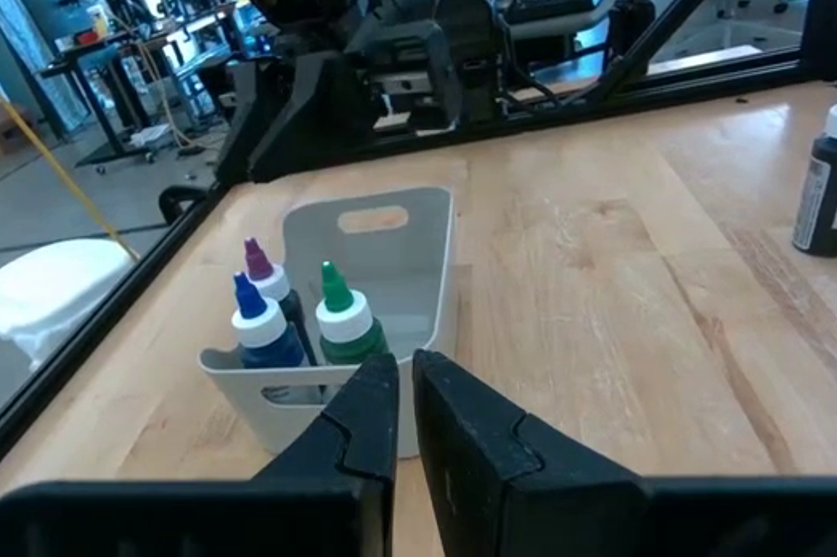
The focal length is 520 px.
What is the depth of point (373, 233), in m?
0.444
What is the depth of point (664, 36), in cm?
59.7
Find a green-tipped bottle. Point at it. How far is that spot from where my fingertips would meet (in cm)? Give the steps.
Where the fingertips would meet: pixel (399, 366), depth ≈ 11.0 cm
Green-tipped bottle: pixel (352, 341), depth ≈ 26.6 cm
Ahead = object depth - fingertip depth = 26.6 - 11.0 = 15.6 cm
Right of the fingertips ≈ -0.9 cm
Down from the fingertips ≈ 1.5 cm
Total distance = √(ahead² + right² + down²) = √(15.6² + (-0.9)² + 1.5²) = 15.7 cm
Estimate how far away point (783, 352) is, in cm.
29.9
